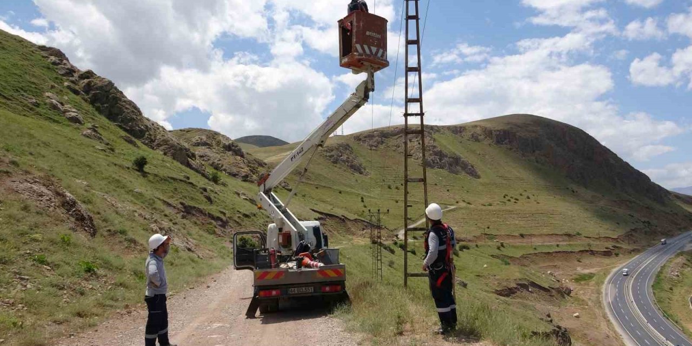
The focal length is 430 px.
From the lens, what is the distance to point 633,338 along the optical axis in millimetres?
43438

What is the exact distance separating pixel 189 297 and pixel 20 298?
521 centimetres

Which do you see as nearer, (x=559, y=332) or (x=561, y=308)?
(x=559, y=332)

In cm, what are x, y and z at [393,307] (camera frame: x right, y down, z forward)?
(98, 281, 889)

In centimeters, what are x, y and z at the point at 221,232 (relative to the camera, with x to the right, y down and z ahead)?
(-994, 474, 3425)

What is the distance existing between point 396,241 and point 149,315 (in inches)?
1960

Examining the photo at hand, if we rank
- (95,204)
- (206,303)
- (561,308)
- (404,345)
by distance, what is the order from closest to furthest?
1. (404,345)
2. (206,303)
3. (95,204)
4. (561,308)

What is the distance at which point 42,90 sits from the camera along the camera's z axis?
44031 millimetres

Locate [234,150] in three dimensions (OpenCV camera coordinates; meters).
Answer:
(-19.69, -4.05, 75.38)

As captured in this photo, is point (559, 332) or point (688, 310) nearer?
point (559, 332)

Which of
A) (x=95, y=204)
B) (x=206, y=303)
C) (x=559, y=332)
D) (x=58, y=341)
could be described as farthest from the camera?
(x=559, y=332)

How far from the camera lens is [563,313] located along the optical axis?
1770 inches

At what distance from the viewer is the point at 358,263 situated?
1232 inches

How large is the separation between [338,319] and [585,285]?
62.4m

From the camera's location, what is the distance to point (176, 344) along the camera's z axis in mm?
8141

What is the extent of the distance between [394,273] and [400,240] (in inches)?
1000

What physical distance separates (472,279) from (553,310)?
32.0 ft

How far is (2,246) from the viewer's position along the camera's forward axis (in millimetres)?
11055

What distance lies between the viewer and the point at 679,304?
5722cm

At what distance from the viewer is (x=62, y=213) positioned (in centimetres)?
1502

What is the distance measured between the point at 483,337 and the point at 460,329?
16.5 inches

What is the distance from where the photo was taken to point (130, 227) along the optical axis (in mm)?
19406

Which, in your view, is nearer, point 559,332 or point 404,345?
point 404,345
